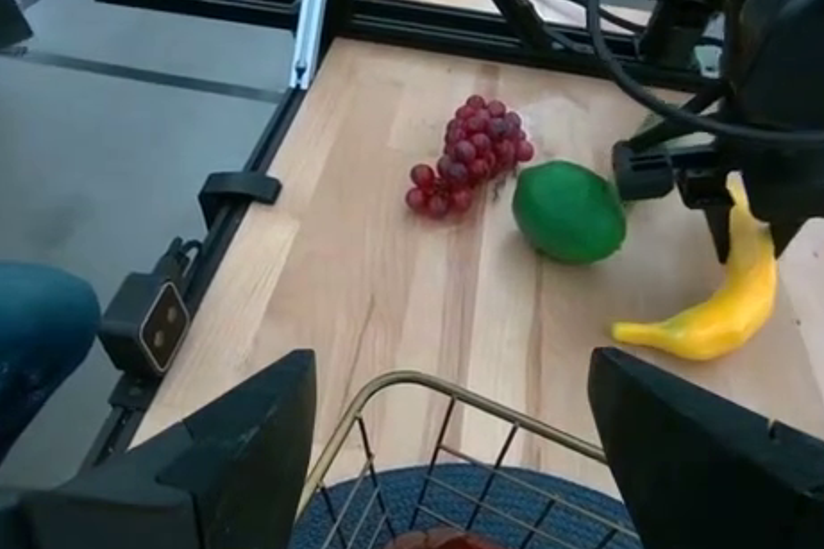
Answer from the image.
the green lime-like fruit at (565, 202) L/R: right
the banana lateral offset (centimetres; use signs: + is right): 19.8
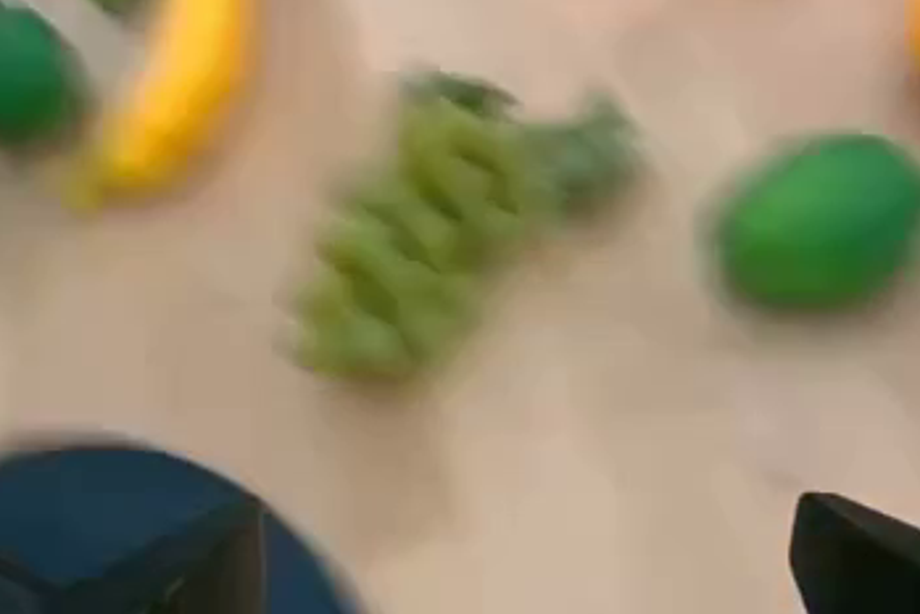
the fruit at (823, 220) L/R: right
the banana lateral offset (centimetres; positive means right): -13.9
